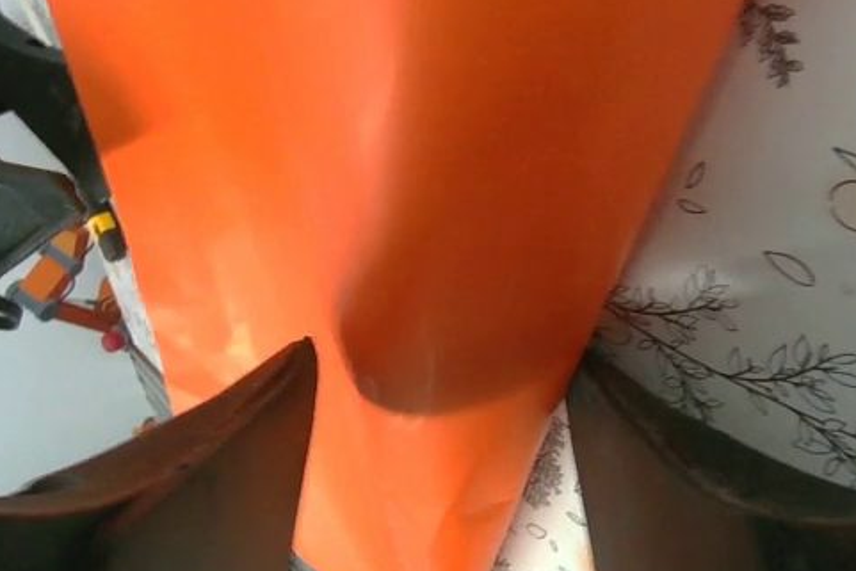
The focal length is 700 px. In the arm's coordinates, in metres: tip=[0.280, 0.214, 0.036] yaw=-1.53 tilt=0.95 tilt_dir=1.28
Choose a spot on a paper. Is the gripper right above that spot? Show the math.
Paper: at (410, 114)
Going straight down, the gripper lands at: (440, 361)
Gap right in the image: about 0.007 m, ignoring height (the point only appears left of the landing spot because of the viewpoint)
Gap up in the image: about 0.061 m
Image right, in the arm's axes = (cos(yaw), sin(yaw)) = (cos(-1.53), sin(-1.53)) = (0.041, -0.999)
Image up, in the arm's axes = (-sin(yaw), cos(yaw)) = (0.999, 0.041)
Move = gap right * image right + gap up * image up = 0.007 * (0.041, -0.999) + 0.061 * (0.999, 0.041) = (0.061, -0.004) m
Goal = tip + move = (0.280, 0.214) + (0.061, -0.004) = (0.341, 0.210) m
Length of the move = sqrt(0.061^2 + (-0.004)^2) = 0.061 m
Lined up (within 0.02 m)? 0.061 >= 0.02, so no
